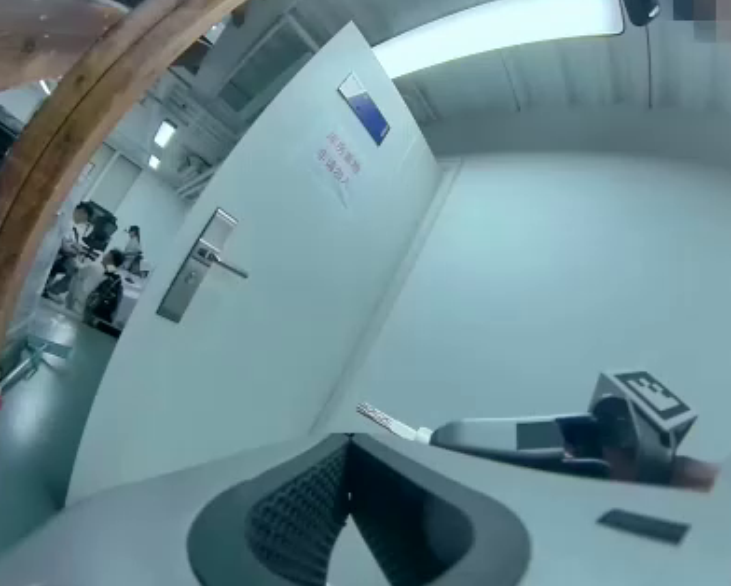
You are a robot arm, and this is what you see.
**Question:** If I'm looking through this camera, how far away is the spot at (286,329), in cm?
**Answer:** About 99 centimeters

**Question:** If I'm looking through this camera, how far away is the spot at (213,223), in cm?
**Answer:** About 72 centimeters

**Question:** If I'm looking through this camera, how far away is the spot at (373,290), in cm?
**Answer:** About 128 centimeters

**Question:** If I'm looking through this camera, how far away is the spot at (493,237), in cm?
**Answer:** About 117 centimeters

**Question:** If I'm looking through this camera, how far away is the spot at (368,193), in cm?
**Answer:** About 112 centimeters

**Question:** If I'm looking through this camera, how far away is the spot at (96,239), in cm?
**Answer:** About 319 centimeters

